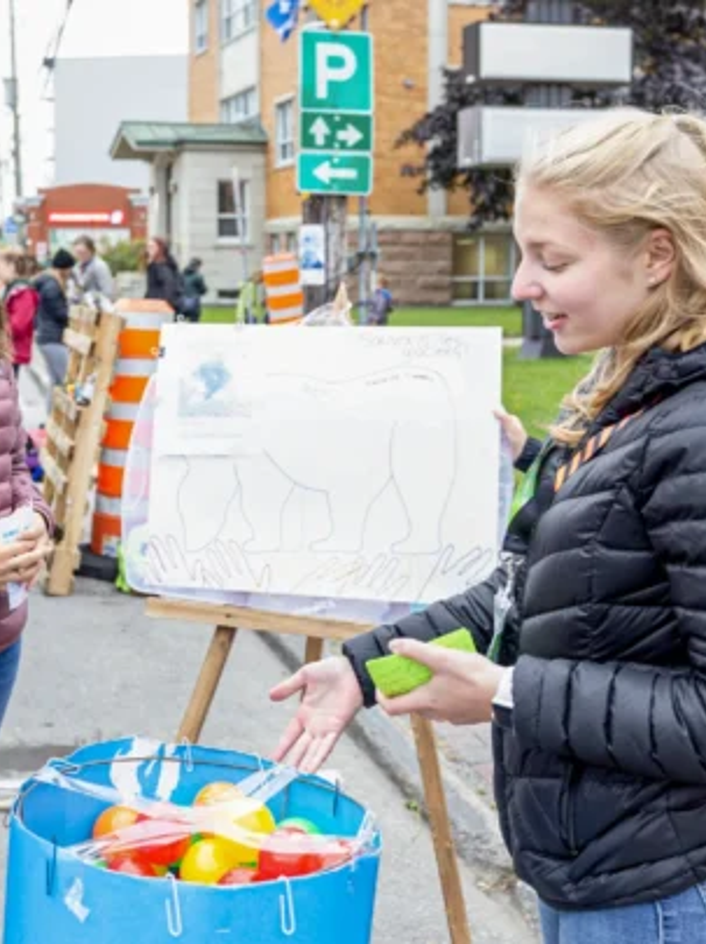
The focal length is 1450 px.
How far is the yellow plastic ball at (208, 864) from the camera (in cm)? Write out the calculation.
Endpoints: (179, 864), (238, 864)
Actual size ≈ 9.7 cm
Size in the image = 238 − 179 = 59 px
Depth = focal length × actual size / size in the image = 1450 × 9.7 / 59 = 238.4 cm
